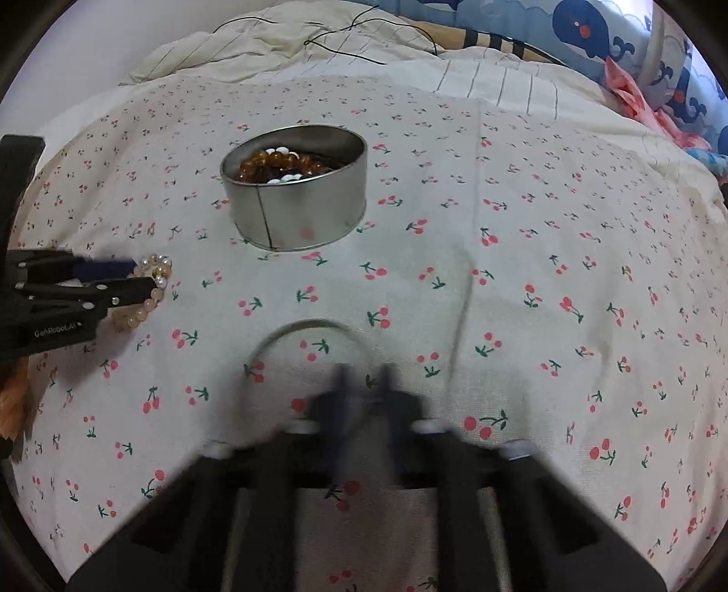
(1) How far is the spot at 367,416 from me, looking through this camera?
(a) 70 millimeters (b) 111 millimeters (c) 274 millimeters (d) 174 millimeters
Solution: b
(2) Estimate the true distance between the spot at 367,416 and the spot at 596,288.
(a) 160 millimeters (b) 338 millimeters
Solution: a
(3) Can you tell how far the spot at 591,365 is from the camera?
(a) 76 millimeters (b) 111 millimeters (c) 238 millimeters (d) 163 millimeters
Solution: b
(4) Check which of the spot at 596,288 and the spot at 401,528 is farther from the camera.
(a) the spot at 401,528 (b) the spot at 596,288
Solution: b
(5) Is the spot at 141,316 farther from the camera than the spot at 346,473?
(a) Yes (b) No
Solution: a
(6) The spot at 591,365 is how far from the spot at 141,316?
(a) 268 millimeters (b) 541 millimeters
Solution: a
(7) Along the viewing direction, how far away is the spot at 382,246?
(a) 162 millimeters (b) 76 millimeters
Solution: a
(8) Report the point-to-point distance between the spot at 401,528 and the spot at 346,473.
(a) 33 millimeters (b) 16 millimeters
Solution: a
